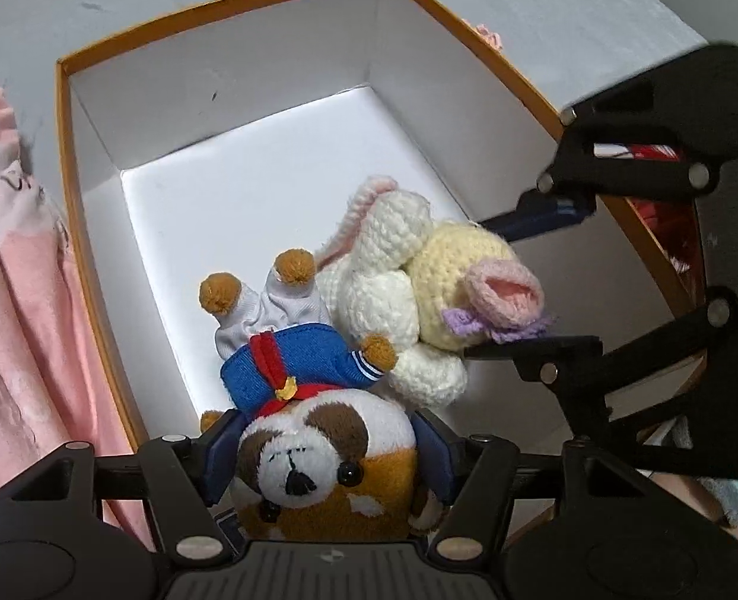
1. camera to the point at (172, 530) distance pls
Close to 6.1 centimeters.
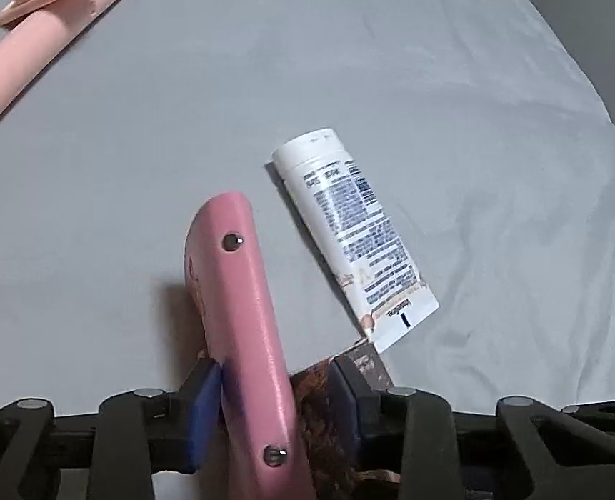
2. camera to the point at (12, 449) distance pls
Close to 7.3 centimeters.
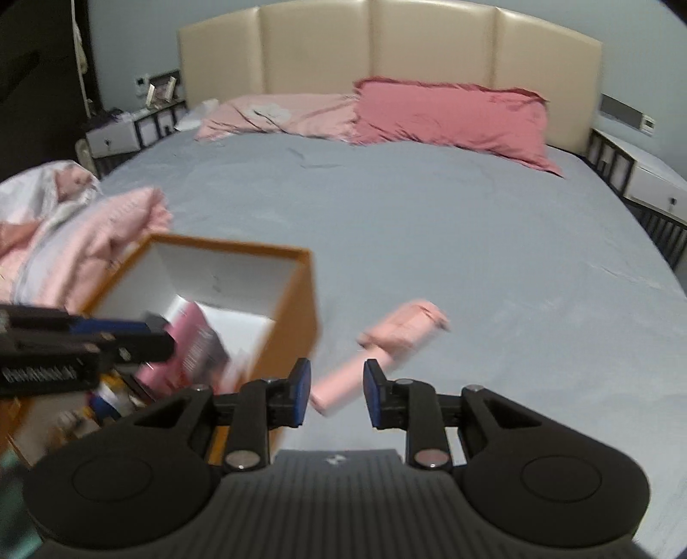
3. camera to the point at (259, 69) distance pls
Close to 110.5 centimeters.
